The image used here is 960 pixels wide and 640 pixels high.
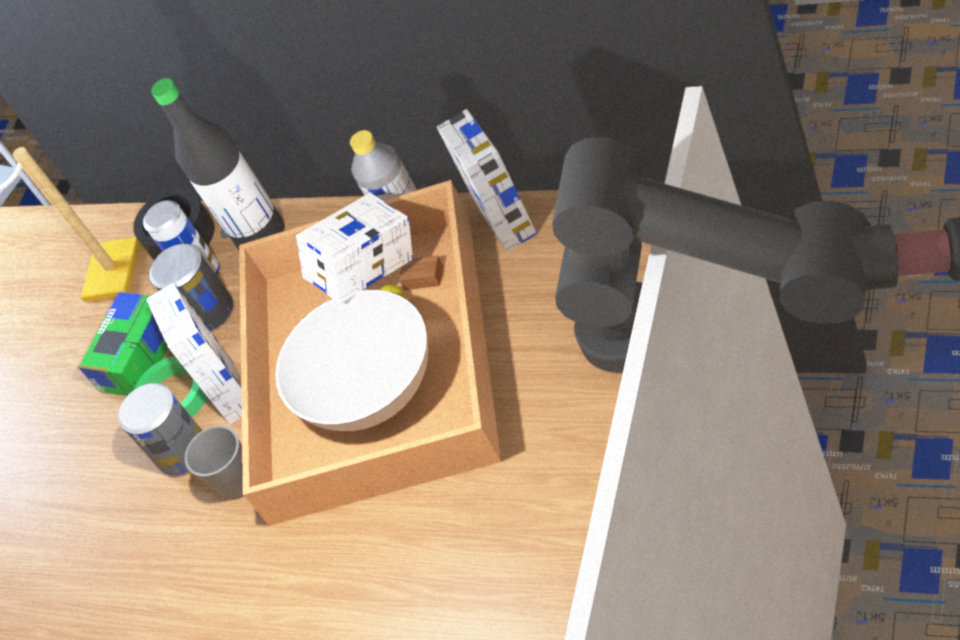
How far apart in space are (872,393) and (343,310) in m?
1.18

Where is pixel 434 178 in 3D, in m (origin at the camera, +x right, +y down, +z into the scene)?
(-0.075, -0.232, 2.892)

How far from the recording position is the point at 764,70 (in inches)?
98.51

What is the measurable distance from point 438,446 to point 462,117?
17.08 inches

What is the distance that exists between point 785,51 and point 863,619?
1.29m

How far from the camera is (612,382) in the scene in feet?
6.93

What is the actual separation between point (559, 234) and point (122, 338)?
2.317 feet

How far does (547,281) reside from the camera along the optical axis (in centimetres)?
223.8

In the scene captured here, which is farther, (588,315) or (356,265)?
(356,265)

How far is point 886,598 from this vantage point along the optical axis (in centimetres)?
281.3

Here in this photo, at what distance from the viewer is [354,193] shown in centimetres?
297.8

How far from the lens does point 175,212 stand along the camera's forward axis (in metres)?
2.34

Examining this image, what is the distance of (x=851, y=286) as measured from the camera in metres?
1.82

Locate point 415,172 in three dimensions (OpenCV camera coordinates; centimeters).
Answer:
(-10.6, -24.2, 289.0)

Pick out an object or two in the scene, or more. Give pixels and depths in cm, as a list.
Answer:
- box [487,179]: 218.9 cm

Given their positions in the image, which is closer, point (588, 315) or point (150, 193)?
point (588, 315)

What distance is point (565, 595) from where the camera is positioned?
1.96m

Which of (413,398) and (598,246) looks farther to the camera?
(413,398)
